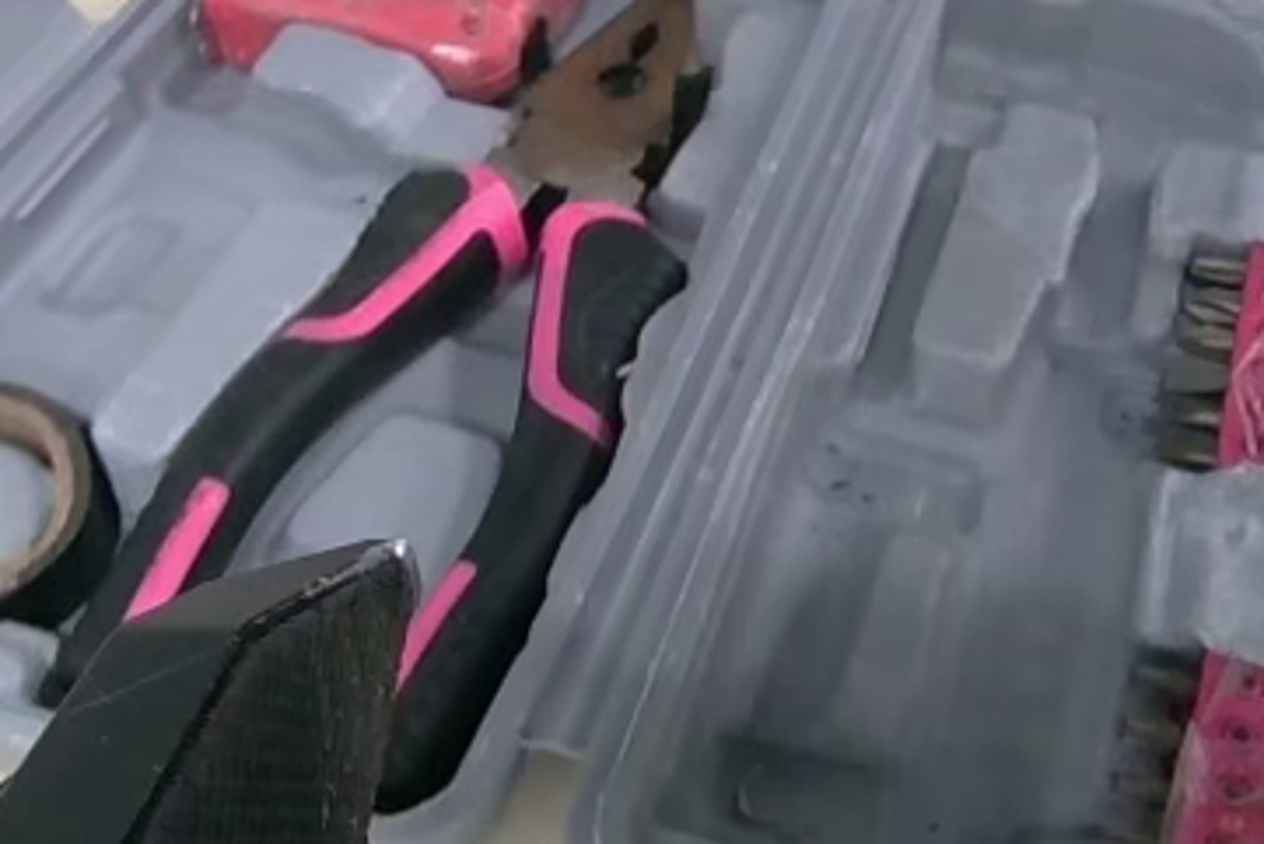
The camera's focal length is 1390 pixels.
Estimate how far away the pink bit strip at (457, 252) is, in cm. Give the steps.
Actual size ≈ 3.4 cm
Opposite edges: (356, 341), (517, 200)
Apparent size = √((517 − 356)² + (341 − 200)²) = 214 px
Depth = focal length × actual size / apparent size = 1390 × 3.4 / 214 = 22.1 cm
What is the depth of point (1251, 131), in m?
0.251
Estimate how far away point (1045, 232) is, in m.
0.224
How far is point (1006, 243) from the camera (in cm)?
22.3
